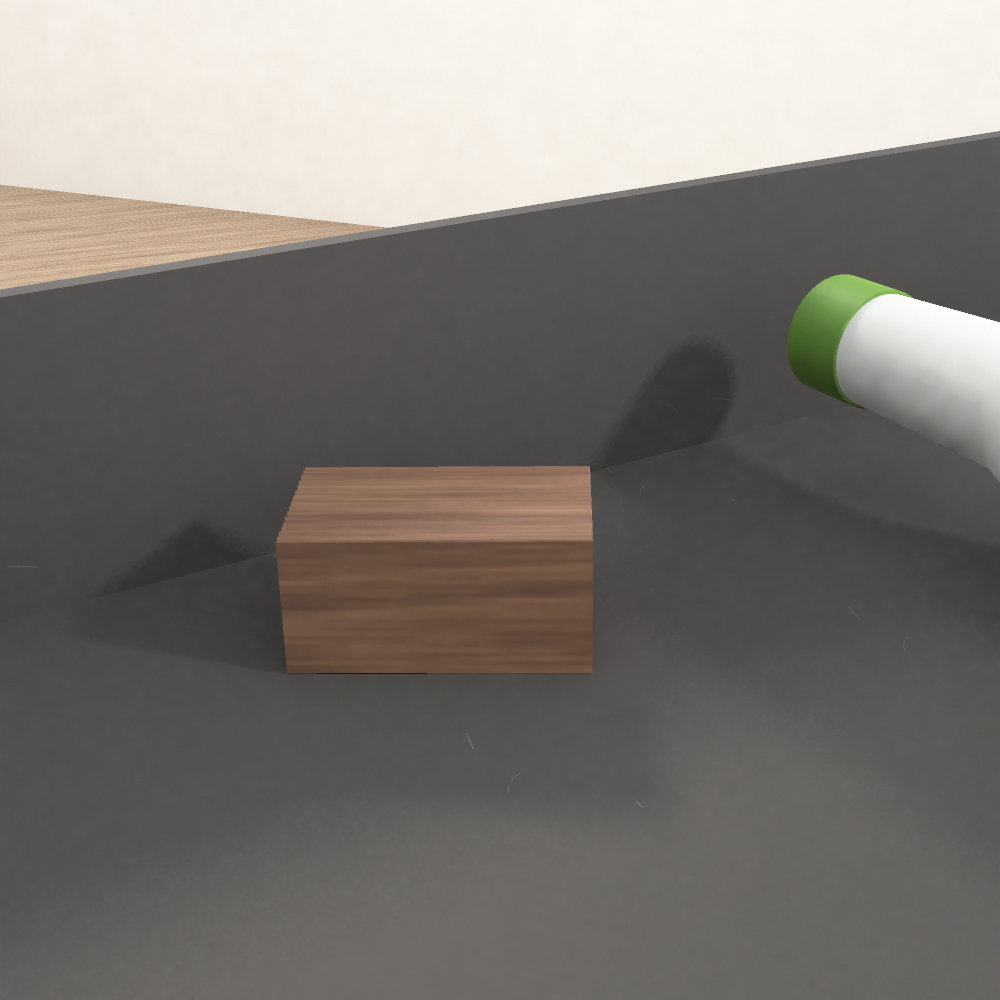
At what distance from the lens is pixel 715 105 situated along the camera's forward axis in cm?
298.4

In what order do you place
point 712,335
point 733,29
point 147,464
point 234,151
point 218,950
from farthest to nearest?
point 234,151 > point 733,29 > point 712,335 > point 147,464 > point 218,950

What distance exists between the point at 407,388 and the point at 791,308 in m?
0.119

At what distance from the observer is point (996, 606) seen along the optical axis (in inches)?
13.25

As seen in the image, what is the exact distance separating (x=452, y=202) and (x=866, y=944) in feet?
10.433

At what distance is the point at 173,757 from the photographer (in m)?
0.289

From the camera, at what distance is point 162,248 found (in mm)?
3309

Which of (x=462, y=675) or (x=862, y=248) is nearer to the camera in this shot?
(x=462, y=675)

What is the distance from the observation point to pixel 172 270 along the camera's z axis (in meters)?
0.332

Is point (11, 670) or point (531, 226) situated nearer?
point (11, 670)

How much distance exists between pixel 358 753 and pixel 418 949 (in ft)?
0.185

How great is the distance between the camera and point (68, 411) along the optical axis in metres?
0.331

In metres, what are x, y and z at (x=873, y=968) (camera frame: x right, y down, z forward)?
(0.056, 0.071, 0.233)

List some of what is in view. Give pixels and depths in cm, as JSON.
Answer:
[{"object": "block", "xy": [438, 571], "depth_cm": 30.5}]

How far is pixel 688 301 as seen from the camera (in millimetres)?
406

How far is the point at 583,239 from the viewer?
0.383m

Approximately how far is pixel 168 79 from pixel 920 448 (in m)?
3.396

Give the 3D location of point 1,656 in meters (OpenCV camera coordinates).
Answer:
(-0.105, 0.033, 0.326)
